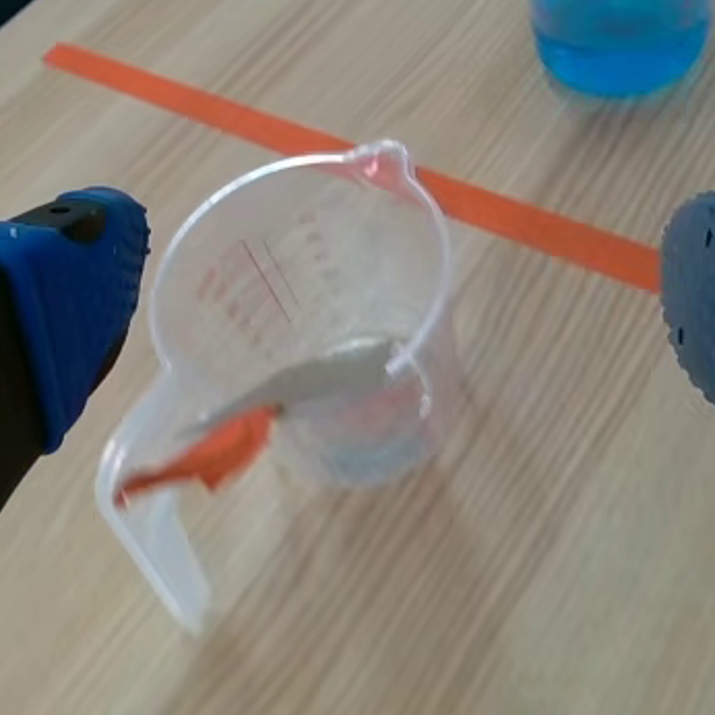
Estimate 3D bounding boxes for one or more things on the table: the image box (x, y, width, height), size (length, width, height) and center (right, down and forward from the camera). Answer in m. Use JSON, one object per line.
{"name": "clear plastic measuring cup", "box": [97, 141, 364, 487], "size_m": [0.128, 0.087, 0.088], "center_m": [-0.024, 0.005, 0.273]}

